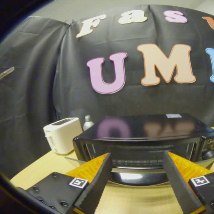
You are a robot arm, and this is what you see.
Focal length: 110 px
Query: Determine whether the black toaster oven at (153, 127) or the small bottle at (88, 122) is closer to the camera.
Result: The black toaster oven sits closer.
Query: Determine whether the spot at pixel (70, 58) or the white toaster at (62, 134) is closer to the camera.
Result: The white toaster at (62, 134) sits closer.
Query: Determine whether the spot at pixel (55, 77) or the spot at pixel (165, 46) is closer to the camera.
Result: The spot at pixel (165, 46) sits closer.
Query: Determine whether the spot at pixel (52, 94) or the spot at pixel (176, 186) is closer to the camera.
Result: The spot at pixel (176, 186) sits closer.
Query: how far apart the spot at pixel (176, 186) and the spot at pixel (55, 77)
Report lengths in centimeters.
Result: My estimate is 103.4 centimetres.
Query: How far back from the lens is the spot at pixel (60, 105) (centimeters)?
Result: That's 87.8 centimetres.
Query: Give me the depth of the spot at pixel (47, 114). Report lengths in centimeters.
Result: The depth is 80.8 centimetres.
